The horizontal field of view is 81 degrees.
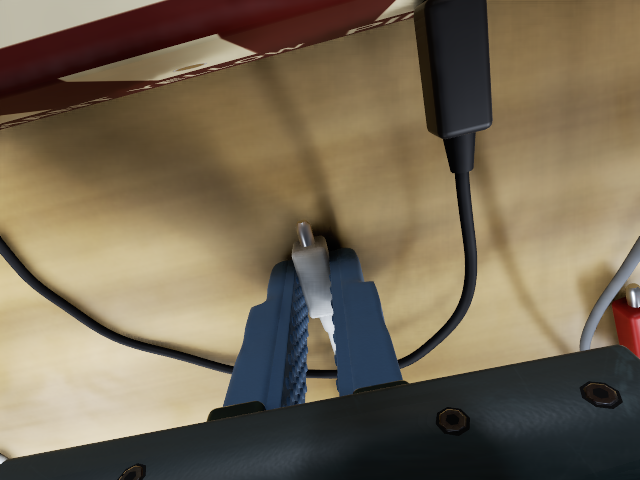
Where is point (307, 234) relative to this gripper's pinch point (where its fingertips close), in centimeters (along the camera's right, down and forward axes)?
(-0.4, -1.7, -1.5)

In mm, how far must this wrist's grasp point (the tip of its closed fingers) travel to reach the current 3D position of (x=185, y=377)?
84

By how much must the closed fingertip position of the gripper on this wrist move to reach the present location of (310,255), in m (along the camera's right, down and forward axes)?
(-0.003, -0.009, -0.016)

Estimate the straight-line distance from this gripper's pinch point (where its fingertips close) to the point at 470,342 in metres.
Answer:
0.08

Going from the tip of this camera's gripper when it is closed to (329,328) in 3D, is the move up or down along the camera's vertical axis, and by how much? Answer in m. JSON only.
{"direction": "down", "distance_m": 0.022}

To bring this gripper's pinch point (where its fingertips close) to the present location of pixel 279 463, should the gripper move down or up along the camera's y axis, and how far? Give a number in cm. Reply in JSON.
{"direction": "down", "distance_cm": 1.8}

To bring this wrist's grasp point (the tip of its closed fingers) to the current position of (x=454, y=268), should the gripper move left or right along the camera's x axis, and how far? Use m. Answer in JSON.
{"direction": "right", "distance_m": 0.056}

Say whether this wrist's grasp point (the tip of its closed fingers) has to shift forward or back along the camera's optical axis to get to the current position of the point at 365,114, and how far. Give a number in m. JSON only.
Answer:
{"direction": "back", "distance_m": 0.022}

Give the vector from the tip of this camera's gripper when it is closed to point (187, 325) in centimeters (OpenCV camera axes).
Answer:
(-5.8, 2.3, 1.3)

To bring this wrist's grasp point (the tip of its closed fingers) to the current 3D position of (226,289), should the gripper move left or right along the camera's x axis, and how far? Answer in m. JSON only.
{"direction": "left", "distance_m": 0.039}

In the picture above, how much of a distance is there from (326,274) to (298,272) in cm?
1.0

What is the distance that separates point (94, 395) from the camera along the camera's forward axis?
18.1 cm

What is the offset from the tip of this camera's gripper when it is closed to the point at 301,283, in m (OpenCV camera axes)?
(-0.006, 0.002, -0.011)

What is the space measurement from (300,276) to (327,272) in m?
0.01

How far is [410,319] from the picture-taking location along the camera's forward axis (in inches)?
6.47

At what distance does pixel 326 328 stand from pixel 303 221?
0.155ft

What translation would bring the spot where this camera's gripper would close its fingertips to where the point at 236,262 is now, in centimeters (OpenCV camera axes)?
(-3.4, -0.5, 0.0)

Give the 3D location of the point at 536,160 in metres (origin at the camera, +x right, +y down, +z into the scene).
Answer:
(0.079, -0.029, 0.137)

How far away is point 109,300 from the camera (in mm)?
159

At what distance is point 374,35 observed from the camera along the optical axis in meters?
0.12
